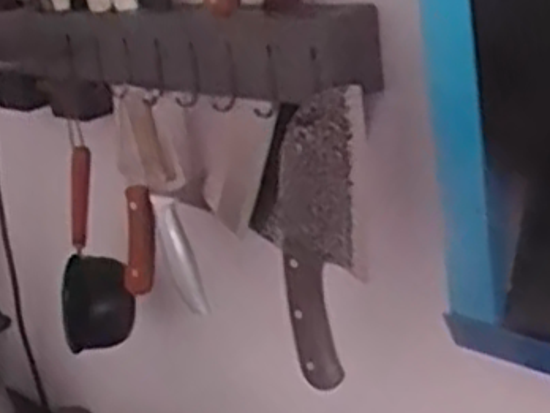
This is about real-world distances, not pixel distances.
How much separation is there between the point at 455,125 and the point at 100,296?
45.8cm

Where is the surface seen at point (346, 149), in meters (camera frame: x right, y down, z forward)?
(0.047, -0.037, 0.659)

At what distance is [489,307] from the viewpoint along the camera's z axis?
0.607 meters

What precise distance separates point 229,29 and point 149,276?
10.69 inches

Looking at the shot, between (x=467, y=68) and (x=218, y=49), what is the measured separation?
0.233m

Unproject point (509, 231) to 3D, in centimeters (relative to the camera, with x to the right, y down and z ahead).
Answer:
(14.1, 1.5, 61.0)

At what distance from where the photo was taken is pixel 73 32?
87.9cm

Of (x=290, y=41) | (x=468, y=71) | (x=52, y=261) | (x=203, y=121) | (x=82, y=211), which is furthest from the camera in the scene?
(x=52, y=261)

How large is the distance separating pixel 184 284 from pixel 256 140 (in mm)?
157

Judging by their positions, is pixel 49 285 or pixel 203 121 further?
pixel 49 285

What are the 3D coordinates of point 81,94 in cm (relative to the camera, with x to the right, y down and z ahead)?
(-17.9, -10.4, 91.8)

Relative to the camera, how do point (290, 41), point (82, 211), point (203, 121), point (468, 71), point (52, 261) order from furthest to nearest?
1. point (52, 261)
2. point (82, 211)
3. point (203, 121)
4. point (290, 41)
5. point (468, 71)

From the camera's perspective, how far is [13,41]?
0.918 metres

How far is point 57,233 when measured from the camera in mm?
1086

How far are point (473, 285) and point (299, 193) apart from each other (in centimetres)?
15.2

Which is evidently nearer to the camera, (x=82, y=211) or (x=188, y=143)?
(x=188, y=143)

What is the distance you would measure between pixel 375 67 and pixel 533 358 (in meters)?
0.224

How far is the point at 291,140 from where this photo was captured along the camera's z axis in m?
0.697

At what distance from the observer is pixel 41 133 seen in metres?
1.045

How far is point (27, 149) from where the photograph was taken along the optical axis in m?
1.051

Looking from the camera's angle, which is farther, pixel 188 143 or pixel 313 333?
pixel 188 143

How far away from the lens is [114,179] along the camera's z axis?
0.898 meters

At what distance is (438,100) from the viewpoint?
57.5 centimetres
